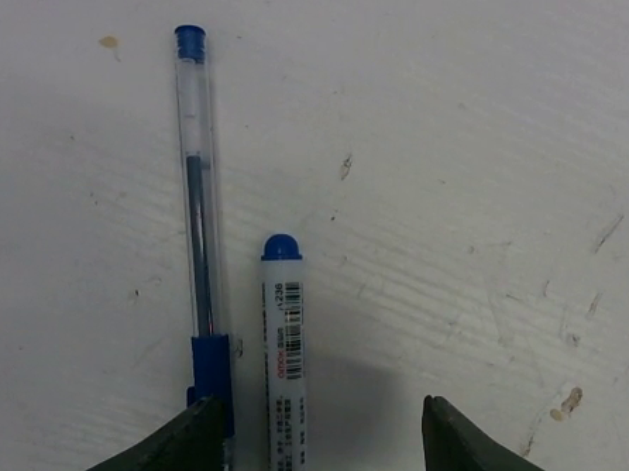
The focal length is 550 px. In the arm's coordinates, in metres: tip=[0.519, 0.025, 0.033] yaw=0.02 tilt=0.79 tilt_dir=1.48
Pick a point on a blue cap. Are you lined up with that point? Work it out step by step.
Blue cap: at (282, 247)
Spot straight below the gripper: (327, 393)
Gap right in the picture ~ -0.012 m
Gap up in the picture ~ 0.042 m
Picture right, in the arm's axes = (cos(yaw), sin(yaw)) = (cos(0.02), sin(0.02)) = (1.000, 0.020)
Picture up, in the arm's axes = (-sin(yaw), cos(yaw)) = (-0.020, 1.000)
Move = gap right * picture right + gap up * picture up = -0.012 * (1.000, 0.020) + 0.042 * (-0.020, 1.000) = (-0.013, 0.042) m
Goal = tip + move = (0.519, 0.025) + (-0.013, 0.042) = (0.506, 0.067) m
Distance to move = sqrt((-0.013)**2 + 0.042**2) = 0.044 m
Lined up (within 0.02 m)? 0.044 >= 0.02, so no
